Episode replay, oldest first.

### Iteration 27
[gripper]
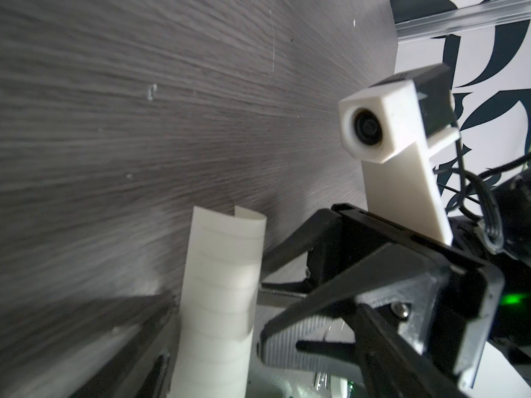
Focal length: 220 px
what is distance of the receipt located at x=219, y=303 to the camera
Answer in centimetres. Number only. 9.6
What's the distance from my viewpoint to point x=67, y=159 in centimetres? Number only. 6.0
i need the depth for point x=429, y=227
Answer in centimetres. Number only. 13.0
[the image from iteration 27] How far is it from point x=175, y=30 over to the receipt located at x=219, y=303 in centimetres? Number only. 10.2

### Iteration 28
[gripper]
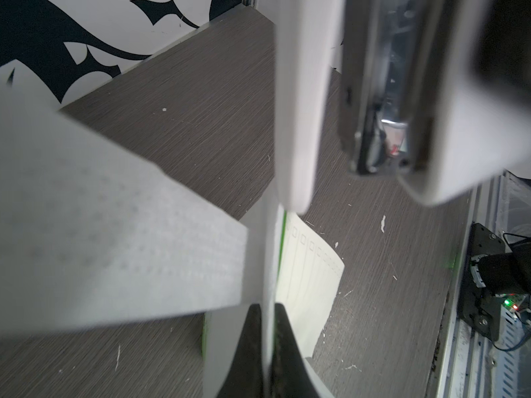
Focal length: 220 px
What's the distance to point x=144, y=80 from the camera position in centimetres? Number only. 42.4

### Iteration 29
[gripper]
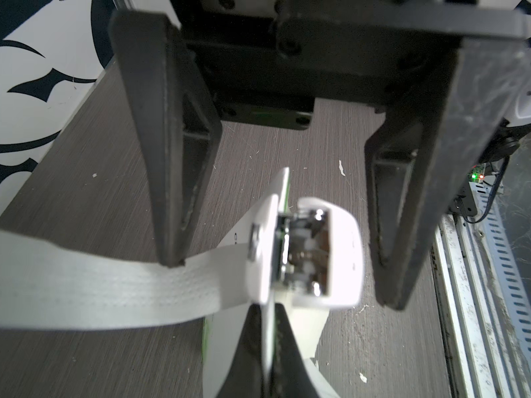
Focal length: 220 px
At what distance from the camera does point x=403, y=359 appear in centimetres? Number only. 31.5
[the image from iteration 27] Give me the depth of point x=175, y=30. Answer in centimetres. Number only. 7.9
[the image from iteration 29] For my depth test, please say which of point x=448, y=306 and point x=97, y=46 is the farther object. point x=97, y=46
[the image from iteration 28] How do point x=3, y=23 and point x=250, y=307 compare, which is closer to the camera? point x=250, y=307
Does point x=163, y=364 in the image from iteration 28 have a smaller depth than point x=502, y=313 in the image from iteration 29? yep
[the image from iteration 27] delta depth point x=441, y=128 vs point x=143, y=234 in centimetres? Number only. 2.7
